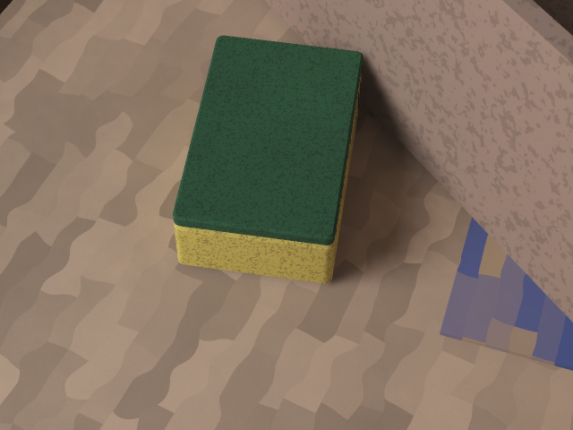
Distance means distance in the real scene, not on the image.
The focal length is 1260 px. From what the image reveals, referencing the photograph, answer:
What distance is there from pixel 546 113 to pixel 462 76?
1.83 inches

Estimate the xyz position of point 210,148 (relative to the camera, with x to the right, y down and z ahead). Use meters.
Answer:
(-0.030, -0.027, 0.502)

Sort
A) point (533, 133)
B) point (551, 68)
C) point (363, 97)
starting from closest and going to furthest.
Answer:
point (551, 68)
point (533, 133)
point (363, 97)

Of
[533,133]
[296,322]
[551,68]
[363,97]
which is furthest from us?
[363,97]

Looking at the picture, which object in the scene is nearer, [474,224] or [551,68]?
[551,68]

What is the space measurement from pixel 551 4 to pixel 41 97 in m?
0.238

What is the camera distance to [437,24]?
1.549 feet

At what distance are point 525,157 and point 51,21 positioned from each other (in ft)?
0.795

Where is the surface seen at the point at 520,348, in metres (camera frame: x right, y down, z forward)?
(0.091, 0.052, 0.488)

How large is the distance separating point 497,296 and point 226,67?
146 millimetres

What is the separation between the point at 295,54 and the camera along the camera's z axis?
20.88 inches

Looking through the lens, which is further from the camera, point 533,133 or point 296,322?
point 296,322

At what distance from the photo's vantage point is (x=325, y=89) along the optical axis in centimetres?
52.0

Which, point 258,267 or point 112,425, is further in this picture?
point 258,267

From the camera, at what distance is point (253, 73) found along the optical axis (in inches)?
20.63

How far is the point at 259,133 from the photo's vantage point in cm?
50.6

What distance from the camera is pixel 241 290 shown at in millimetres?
504

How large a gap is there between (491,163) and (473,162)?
0.013m

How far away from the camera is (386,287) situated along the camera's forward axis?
1.660 ft

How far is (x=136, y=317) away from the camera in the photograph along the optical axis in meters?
0.497

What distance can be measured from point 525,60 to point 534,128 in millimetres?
28

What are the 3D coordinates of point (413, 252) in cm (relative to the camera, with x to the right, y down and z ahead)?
(5.2, 1.5, 51.5)

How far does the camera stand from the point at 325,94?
1.699ft
